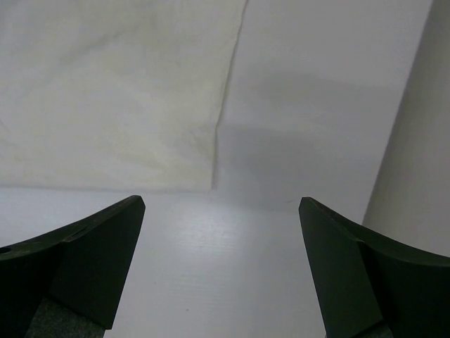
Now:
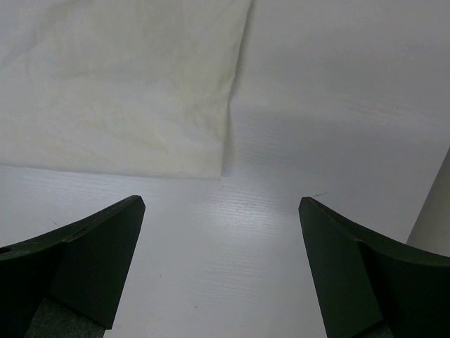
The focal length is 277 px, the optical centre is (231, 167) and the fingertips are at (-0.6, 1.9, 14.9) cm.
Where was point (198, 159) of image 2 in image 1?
[191, 175]
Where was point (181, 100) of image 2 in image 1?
[177, 125]
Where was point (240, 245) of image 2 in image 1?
[226, 249]
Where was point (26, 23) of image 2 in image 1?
[43, 65]
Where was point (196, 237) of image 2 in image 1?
[187, 244]
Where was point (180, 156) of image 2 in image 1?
[176, 173]
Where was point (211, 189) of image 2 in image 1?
[202, 200]
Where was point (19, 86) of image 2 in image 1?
[33, 116]
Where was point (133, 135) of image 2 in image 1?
[134, 156]
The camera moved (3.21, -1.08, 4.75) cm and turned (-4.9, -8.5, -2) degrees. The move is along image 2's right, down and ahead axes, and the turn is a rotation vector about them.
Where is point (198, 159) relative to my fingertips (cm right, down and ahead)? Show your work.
Match in image 1: (191, 175)
Lens distortion: small
With the camera's turn undone = (191, 175) rotated by (4.9, 8.5, 2) degrees = (233, 151)
Shift in x = 233 - 198 = 35 px
Pixels from centre = 233 - 231 = 2 px
Depth = (focal length × move right - pixels from centre × move ahead) / shift = (277 × 3.21 - 2 × 4.75) / 35 = (889.17 - 9.5) / 35 = 879.67 / 35 = 25.1 cm
Right of the camera = (x - centre x) × depth / focal length = (198 - 231) × 25.1 / 277 = -3.0 cm
Down from the camera = (y - centre y) × depth / focal length = (159 - 167) × 25.1 / 277 = -0.7 cm
From the fingertips = (right, down, depth) - fingertips = (-3.0, -0.7, 25.1) - (-0.6, 1.9, 14.9) = (-2.4, -2.6, 10.2) cm
Would closing now pinch that exact spot? no
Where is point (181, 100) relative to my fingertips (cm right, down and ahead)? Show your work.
Match in image 1: (177, 125)
Lens distortion: small
With the camera's turn undone = (177, 125) rotated by (4.9, 8.5, 2) degrees = (220, 100)
Shift in x = 220 - 181 = 39 px
Pixels from centre = 220 - 231 = -11 px
Depth = (focal length × move right - pixels from centre × move ahead) / shift = (277 × 3.21 - (-11) × 4.75) / 39 = (889.17 - (-52.25)) / 39 = 941.42 / 39 = 24.1 cm
Right of the camera = (x - centre x) × depth / focal length = (181 - 231) × 24.1 / 277 = -4.4 cm
Down from the camera = (y - centre y) × depth / focal length = (100 - 167) × 24.1 / 277 = -5.8 cm
From the fingertips = (right, down, depth) - fingertips = (-4.4, -5.8, 24.1) - (-0.6, 1.9, 14.9) = (-3.8, -7.7, 9.2) cm
Would closing now pinch that exact spot? no
